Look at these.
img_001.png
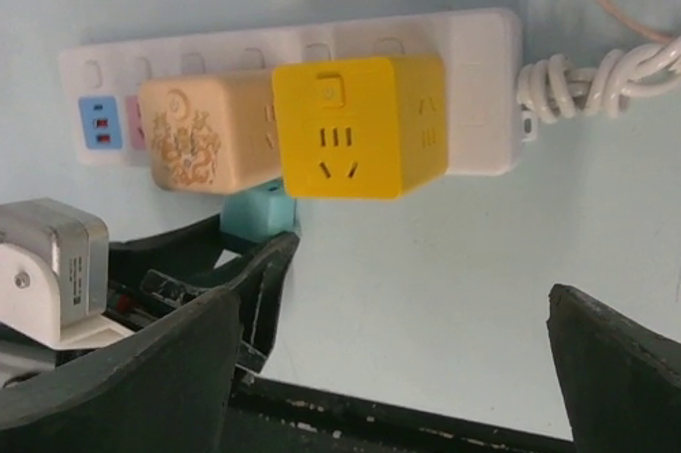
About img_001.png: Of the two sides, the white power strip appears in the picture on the right.
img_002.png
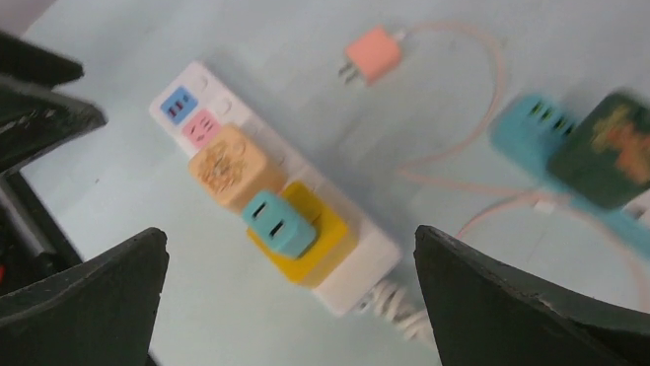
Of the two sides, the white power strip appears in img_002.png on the left.
